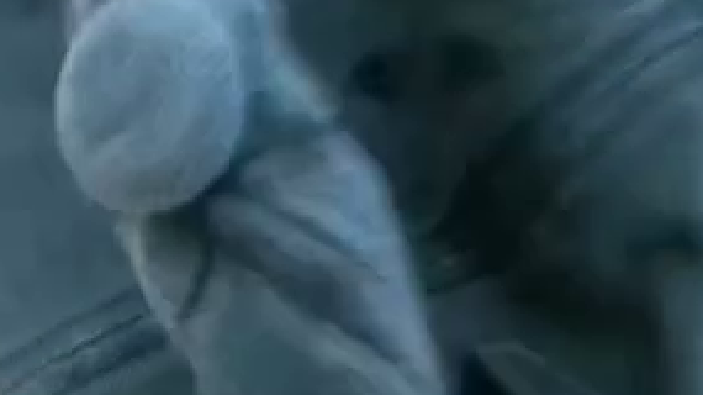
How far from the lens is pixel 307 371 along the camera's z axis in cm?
6.6

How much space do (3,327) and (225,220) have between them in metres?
0.063

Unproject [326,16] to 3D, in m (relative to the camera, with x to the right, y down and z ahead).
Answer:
(-0.005, -0.036, 0.158)

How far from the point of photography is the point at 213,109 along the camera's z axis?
0.067 m

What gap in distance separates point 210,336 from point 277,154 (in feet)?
0.055

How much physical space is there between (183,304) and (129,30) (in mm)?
24

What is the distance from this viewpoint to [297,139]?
71 millimetres

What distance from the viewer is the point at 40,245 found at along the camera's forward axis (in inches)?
4.38

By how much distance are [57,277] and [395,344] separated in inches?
2.48

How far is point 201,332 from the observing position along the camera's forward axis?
6.8 centimetres

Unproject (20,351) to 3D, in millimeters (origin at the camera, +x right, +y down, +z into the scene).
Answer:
(-48, 22, 113)

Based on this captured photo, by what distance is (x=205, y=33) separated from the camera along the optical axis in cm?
6.7

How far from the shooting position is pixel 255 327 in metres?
0.066

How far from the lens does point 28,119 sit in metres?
0.109

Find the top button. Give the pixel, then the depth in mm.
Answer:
[156,90], 66 mm
